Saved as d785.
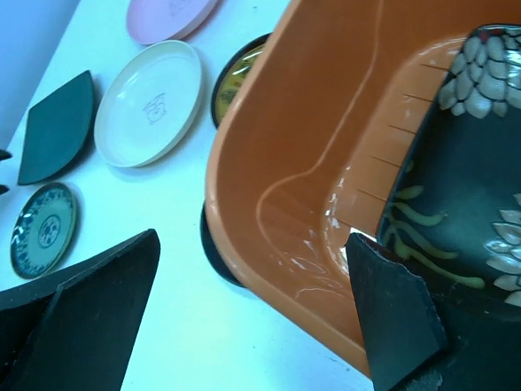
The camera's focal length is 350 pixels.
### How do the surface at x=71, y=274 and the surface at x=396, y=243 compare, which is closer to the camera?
The surface at x=71, y=274.

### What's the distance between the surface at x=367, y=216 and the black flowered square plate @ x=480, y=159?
Around 9.6 centimeters.

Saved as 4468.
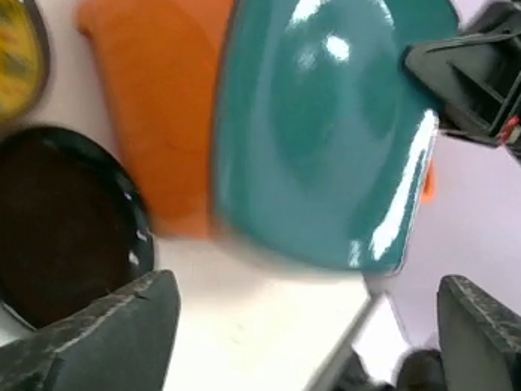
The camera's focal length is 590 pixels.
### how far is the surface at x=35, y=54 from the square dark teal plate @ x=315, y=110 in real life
Around 24.2 centimeters.

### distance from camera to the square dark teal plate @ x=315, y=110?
Around 27.9 centimeters.

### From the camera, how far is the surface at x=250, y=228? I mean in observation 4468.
Around 26.1 centimeters.

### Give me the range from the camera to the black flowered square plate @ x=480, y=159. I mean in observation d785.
Around 22.5 centimeters.

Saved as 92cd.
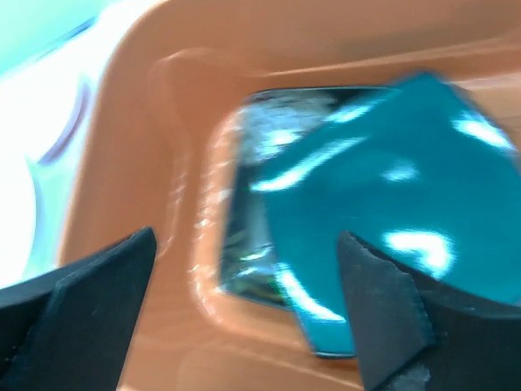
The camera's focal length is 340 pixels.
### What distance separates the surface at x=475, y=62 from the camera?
Around 25.7 centimeters.

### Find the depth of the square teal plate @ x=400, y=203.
Around 25.0 centimeters.

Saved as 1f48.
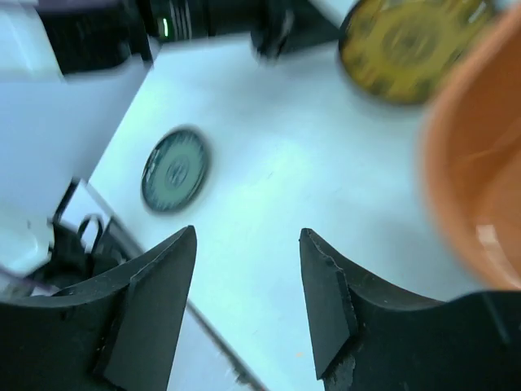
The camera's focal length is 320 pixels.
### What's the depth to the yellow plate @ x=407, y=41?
Around 34.1 centimeters.

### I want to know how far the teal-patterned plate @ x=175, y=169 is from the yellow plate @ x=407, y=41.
Around 37.7 centimeters.

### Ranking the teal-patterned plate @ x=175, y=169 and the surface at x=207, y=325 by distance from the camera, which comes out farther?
The teal-patterned plate @ x=175, y=169.

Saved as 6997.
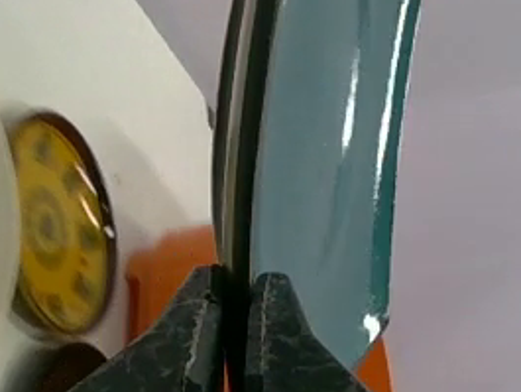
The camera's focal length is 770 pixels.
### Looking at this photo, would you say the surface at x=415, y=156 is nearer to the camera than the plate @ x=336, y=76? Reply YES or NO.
NO.

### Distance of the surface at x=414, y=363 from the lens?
Around 98.4 centimeters.

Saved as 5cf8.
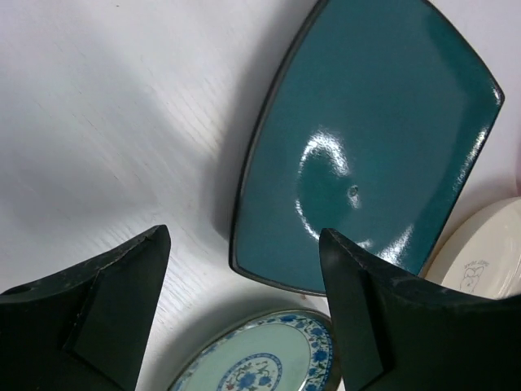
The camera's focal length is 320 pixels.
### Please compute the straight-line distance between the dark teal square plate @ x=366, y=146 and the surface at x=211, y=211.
Around 10.2 centimeters.

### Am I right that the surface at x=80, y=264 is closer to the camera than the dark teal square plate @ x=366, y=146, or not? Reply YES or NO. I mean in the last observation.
YES.

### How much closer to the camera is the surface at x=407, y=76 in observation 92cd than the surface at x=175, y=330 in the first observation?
10.0 centimeters.

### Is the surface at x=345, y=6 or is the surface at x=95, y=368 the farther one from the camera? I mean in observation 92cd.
The surface at x=345, y=6.

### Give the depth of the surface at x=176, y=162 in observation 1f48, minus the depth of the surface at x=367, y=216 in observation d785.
24.2 centimeters.

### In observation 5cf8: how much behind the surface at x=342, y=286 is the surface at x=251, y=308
Around 10.7 centimeters.

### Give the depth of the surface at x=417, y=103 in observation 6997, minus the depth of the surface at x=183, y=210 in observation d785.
68.0 centimeters.

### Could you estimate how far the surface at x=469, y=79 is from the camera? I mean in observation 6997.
Around 105.6 centimeters.

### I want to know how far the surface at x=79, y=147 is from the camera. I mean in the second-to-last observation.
Around 56.2 centimeters.

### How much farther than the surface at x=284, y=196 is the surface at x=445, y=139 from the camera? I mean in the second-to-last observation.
Around 94.0 centimeters.

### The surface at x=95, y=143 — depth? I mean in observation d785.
Around 51.4 centimeters.

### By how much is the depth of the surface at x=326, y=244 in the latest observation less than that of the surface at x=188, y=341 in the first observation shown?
23.0 centimeters.

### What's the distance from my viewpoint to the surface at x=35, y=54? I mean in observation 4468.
Around 42.9 centimeters.

